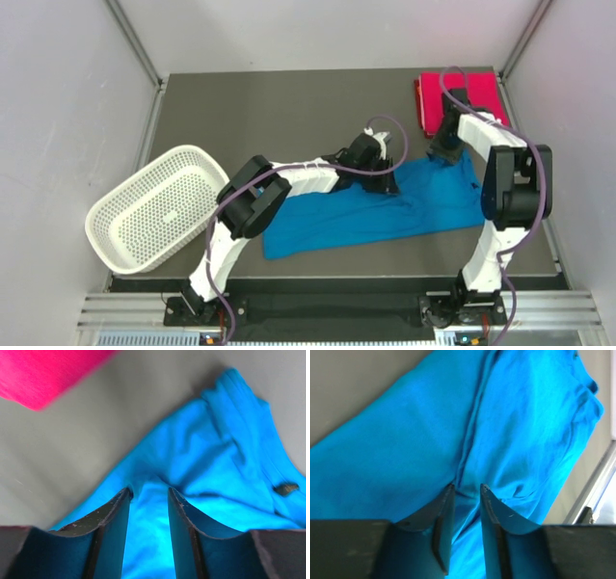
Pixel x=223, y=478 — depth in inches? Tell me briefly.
Maybe 5.9 inches.

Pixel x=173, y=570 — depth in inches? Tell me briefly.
Maybe 8.6 inches.

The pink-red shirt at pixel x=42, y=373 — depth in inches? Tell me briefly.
Maybe 3.2 inches.

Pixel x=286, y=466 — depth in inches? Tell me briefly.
Maybe 6.0 inches.

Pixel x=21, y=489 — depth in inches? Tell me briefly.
Maybe 7.0 inches.

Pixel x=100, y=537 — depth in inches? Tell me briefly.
Maybe 2.4 inches.

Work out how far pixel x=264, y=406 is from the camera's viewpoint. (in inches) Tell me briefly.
5.0 inches.

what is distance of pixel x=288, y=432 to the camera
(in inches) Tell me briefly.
Around 5.6 inches.

